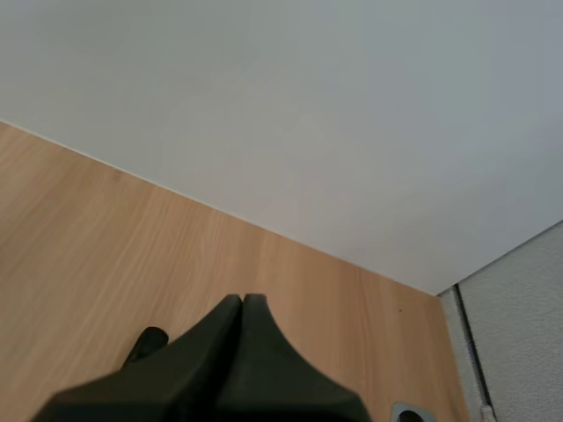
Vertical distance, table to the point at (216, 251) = 0.0 centimetres.
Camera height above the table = 36.8 centimetres.
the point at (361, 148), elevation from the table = 18.7 centimetres.
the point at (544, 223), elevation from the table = 20.8 centimetres.
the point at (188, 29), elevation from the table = 21.7 centimetres.
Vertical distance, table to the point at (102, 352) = 0.0 centimetres.
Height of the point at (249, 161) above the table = 10.4 centimetres.
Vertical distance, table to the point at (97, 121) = 6.6 centimetres.
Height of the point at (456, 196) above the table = 18.5 centimetres.
